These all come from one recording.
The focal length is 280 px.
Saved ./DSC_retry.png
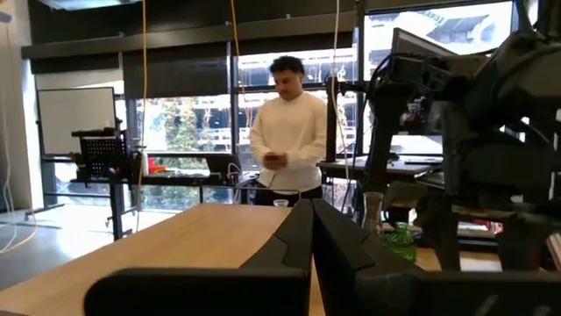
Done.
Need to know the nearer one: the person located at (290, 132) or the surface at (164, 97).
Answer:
The person located at (290, 132).
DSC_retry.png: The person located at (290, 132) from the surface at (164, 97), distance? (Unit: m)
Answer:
2.59 meters.
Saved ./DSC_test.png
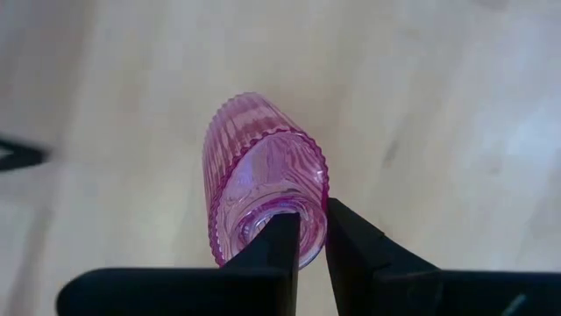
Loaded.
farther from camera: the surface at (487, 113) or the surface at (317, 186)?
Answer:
The surface at (487, 113).
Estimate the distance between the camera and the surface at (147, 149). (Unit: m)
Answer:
0.21 meters.
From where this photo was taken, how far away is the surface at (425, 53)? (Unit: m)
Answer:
0.21 meters.
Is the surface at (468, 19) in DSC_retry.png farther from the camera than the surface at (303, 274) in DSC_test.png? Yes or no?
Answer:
Yes.
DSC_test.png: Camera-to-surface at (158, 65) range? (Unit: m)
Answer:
0.20 meters.
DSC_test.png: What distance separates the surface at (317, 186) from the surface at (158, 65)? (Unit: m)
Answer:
0.16 meters.
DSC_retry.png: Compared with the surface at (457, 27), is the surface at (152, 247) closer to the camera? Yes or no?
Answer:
Yes.
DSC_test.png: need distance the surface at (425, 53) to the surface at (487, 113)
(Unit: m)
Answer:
0.07 meters.
